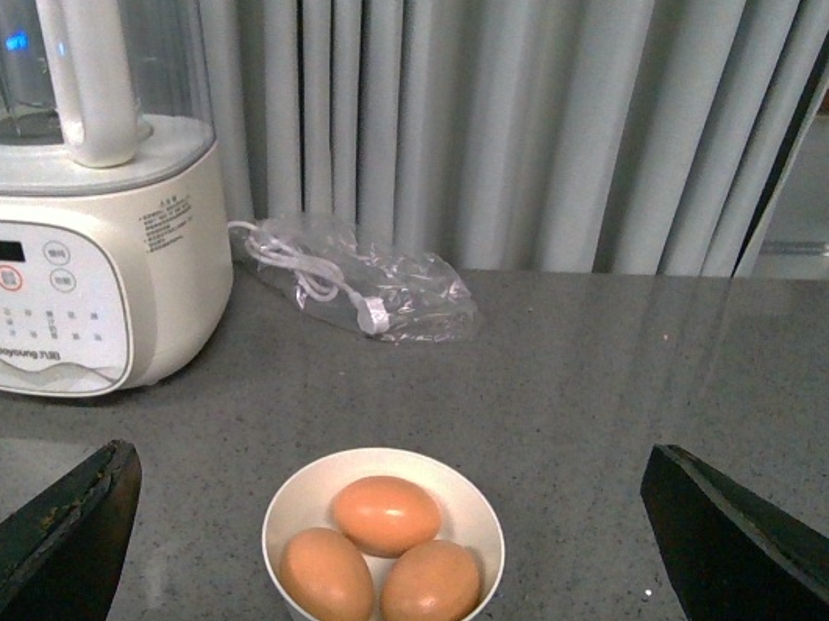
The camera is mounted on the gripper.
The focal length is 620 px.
**Is the breadth of the tan-brown egg @ 323,574 smaller than 2 cm?**
no

**The tan-brown egg @ 323,574: how long? Round it. Use a full sentence.**
End to end, the tan-brown egg @ 323,574 spans about 5 cm.

**What's the depth of the round white bowl @ 300,507 in this frame? Round it. Use a full sentence.**
The distance from the camera to the round white bowl @ 300,507 comes out to 34 cm.

**I want to know how far the tan-brown egg @ 323,574 is from the round white bowl @ 300,507. Round it. Use a full sentence.**
The vector from the tan-brown egg @ 323,574 to the round white bowl @ 300,507 has a length of 5 cm.

